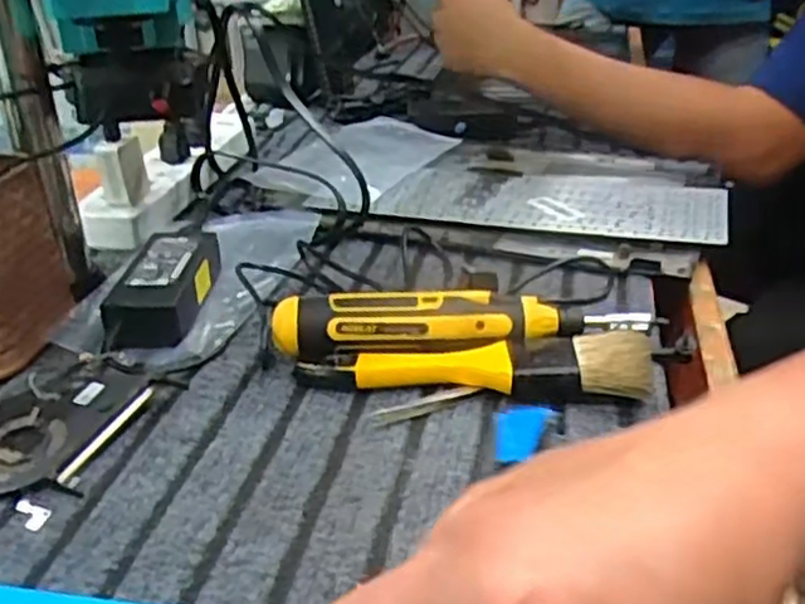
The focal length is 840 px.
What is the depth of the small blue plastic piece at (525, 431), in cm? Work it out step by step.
Opposite edges: (496, 418), (554, 418)
Real size across the line of sight ≈ 2.2 cm
Size in pixels = 554 - 496 = 58 px
Distance from the camera = focal length × real size / size in pixels = 840 × 2.2 / 58 = 31.9 cm
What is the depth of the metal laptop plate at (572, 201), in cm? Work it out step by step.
Opposite edges: (381, 194), (729, 224)
Real size across the line of sight ≈ 27.6 cm
Size in pixels = √((729 - 381)² + (224 - 194)²) = 349 px
Distance from the camera = focal length × real size / size in pixels = 840 × 27.6 / 349 = 66.4 cm
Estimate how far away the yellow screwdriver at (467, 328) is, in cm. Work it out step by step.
Opposite edges: (275, 344), (651, 313)
Real size across the line of sight ≈ 21.5 cm
Size in pixels = √((651 - 275)² + (344 - 313)²) = 377 px
Distance from the camera = focal length × real size / size in pixels = 840 × 21.5 / 377 = 47.9 cm
